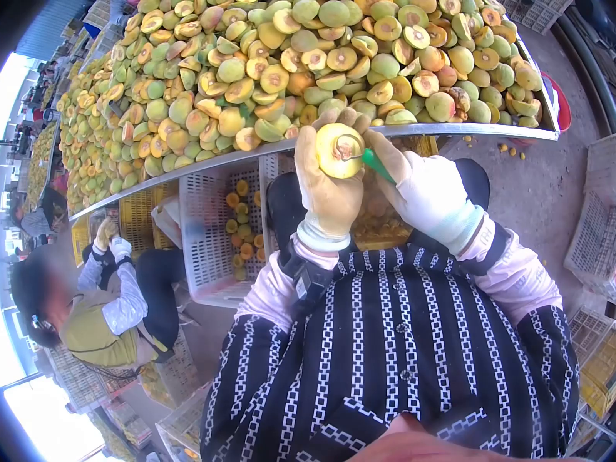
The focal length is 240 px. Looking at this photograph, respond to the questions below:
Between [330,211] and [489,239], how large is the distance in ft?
0.607

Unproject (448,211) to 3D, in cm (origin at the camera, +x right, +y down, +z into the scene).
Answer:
(14.7, -2.1, 21.6)

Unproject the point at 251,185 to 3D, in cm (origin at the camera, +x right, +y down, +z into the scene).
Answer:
(-25.0, -19.8, 100.7)

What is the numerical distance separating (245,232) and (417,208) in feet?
2.792

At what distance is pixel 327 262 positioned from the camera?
0.956ft

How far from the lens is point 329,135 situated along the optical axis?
0.795ft

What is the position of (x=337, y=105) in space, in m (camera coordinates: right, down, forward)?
(0.053, -0.240, 0.406)

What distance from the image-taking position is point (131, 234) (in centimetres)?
103.7

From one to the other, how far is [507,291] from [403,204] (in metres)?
0.180

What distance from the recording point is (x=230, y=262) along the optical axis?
3.385 ft

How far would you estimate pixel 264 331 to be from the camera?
0.882ft

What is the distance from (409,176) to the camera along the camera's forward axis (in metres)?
0.218

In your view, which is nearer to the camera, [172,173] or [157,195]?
[172,173]

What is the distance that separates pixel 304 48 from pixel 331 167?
303 mm

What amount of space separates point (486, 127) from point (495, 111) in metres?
0.064

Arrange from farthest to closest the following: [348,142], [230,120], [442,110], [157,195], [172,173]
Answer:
[157,195]
[172,173]
[230,120]
[442,110]
[348,142]

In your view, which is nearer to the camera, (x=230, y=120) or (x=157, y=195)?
(x=230, y=120)

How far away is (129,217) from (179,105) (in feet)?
3.082

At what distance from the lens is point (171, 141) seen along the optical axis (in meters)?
0.506

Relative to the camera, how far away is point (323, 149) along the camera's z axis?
0.804 feet

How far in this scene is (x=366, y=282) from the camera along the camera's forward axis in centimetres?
29.2

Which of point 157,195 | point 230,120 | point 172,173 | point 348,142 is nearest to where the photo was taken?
point 348,142
